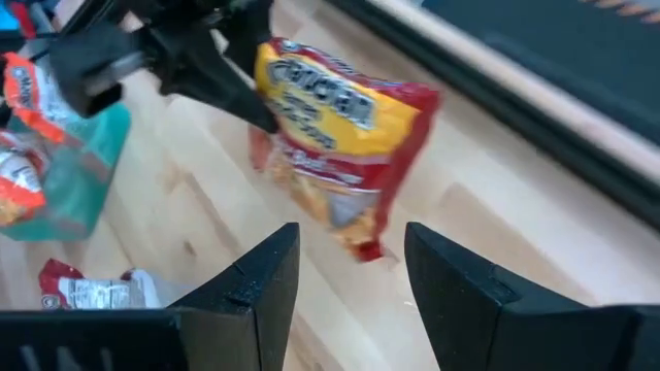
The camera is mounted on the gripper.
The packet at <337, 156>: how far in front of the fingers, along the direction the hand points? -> 71 mm
